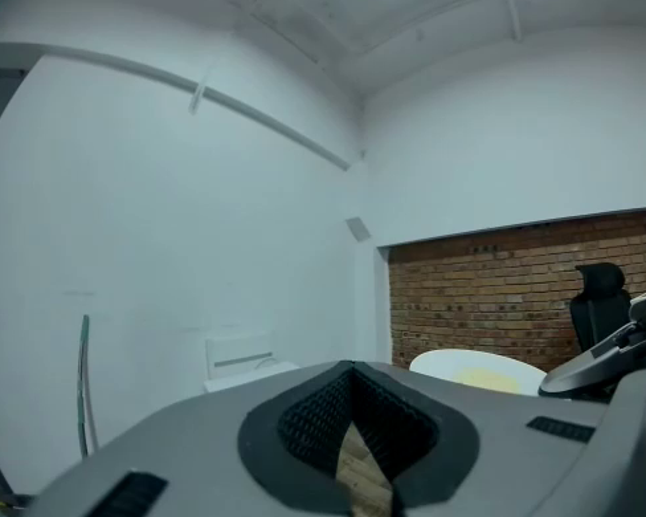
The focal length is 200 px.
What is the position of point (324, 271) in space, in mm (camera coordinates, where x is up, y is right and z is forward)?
(-87, 13, 1380)

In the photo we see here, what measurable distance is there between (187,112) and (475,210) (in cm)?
175.2

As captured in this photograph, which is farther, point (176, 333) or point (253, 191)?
point (253, 191)

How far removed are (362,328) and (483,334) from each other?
911mm

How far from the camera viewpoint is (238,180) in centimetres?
101.1

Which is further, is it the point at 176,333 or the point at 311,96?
the point at 311,96

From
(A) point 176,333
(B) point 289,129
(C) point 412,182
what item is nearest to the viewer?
(A) point 176,333

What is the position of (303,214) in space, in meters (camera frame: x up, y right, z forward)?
(0.290, -0.128, 1.297)

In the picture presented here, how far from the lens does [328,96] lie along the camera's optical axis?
4.842ft

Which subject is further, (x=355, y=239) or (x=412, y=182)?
(x=355, y=239)

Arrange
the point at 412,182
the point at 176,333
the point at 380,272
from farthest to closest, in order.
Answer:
the point at 380,272
the point at 412,182
the point at 176,333

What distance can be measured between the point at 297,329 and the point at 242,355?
1.193ft

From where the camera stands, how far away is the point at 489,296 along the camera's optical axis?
1.056 meters

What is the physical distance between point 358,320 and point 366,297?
0.653 feet

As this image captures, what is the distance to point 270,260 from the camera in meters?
1.103

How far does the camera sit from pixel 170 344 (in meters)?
0.713

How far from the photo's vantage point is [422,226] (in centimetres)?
130.0

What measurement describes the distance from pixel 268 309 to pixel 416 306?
1.105 m

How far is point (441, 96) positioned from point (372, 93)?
776 millimetres

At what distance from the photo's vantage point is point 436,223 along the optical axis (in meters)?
1.232

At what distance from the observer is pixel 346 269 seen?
153.7 centimetres

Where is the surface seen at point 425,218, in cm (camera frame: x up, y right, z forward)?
(29.4, 72.2, 128.8)

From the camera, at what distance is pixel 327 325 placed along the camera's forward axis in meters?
1.338
